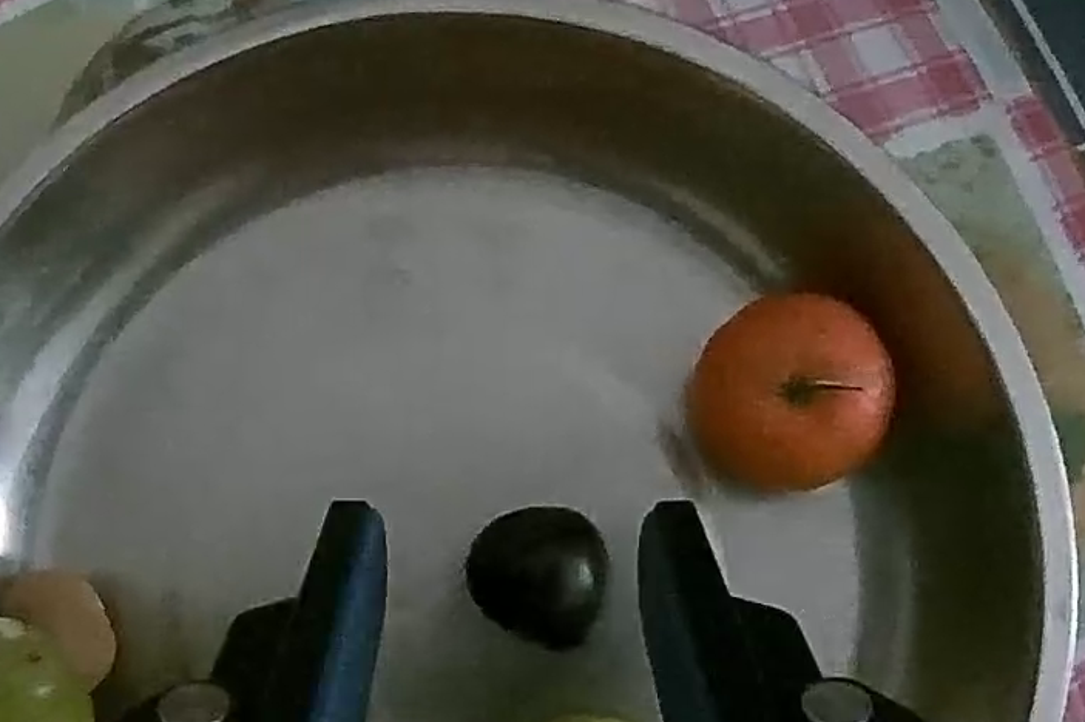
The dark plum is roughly 0.026 metres across.
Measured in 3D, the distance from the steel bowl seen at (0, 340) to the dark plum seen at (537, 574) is 0.121 metres.
